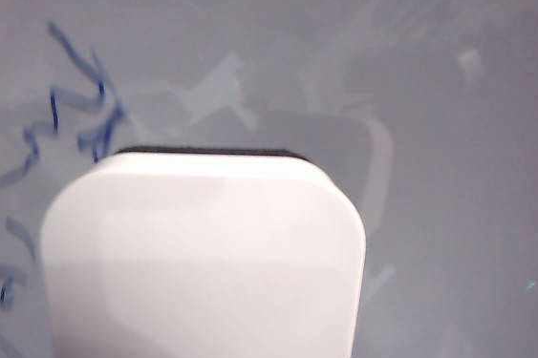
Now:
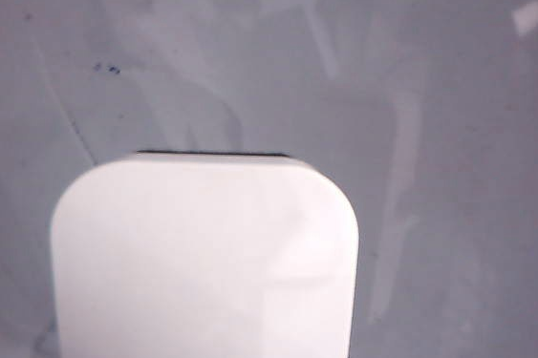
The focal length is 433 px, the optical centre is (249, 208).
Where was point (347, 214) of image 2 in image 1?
moved
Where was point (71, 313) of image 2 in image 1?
moved
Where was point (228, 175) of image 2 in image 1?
moved
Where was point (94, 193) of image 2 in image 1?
moved
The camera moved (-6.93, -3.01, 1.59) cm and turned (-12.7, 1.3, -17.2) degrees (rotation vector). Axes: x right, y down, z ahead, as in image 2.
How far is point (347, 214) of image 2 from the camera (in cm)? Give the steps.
Match in image 1: it moved, so can't triangulate
Estimated depth ≈ 8.8 cm
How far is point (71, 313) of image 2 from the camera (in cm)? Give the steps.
Match in image 1: it moved, so can't triangulate
Estimated depth ≈ 8.8 cm
